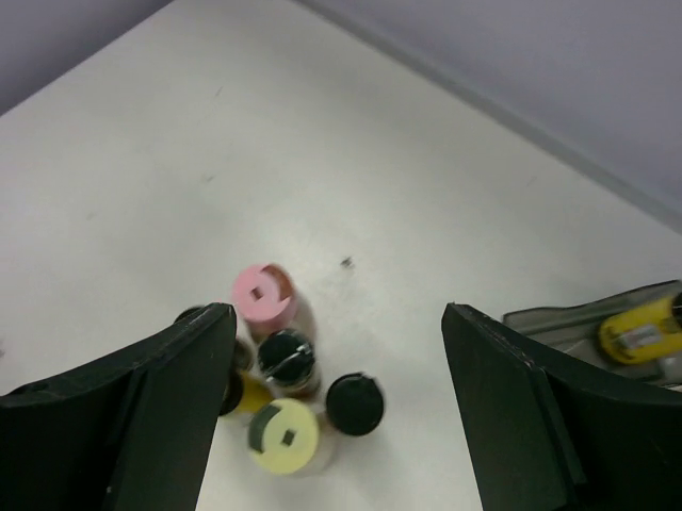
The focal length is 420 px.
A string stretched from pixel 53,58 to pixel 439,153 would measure 56.2 cm.
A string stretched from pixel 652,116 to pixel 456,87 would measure 21.8 cm.
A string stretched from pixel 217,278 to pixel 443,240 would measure 23.8 cm.
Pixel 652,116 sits 40.6 cm from the camera.
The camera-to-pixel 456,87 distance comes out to 53.7 cm.
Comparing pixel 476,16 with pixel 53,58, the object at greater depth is pixel 53,58.
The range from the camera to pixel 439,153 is 48.7 cm.
